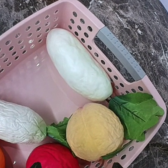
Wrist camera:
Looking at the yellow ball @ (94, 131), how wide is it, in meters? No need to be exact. 0.07 m
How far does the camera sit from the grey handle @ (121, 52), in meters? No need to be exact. 0.16 m
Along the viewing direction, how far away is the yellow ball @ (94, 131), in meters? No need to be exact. 0.15 m
